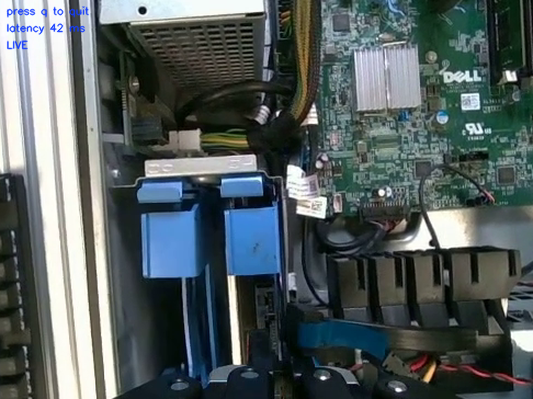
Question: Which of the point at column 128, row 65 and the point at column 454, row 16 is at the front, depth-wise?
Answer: the point at column 128, row 65

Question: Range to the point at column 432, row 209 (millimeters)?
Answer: 314 millimeters

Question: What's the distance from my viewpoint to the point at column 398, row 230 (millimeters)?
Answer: 321 millimeters

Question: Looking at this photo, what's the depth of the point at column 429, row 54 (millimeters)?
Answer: 312 millimeters

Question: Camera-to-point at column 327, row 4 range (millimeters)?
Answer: 311 millimeters

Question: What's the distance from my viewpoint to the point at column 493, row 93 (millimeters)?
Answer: 314 millimeters

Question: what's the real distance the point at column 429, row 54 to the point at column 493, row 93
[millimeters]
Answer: 53 millimeters

